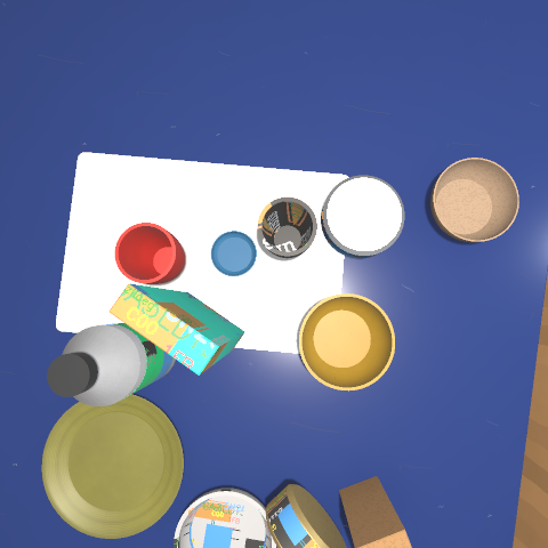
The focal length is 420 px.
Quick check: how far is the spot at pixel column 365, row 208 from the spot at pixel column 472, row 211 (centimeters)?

12.3

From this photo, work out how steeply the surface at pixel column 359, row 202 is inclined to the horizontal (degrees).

0

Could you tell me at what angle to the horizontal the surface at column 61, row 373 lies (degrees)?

0

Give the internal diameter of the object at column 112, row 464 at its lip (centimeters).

14.3

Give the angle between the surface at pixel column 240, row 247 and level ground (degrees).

0

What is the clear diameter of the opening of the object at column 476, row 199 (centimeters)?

8.4

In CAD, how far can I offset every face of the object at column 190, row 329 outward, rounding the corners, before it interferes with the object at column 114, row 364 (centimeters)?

2.1

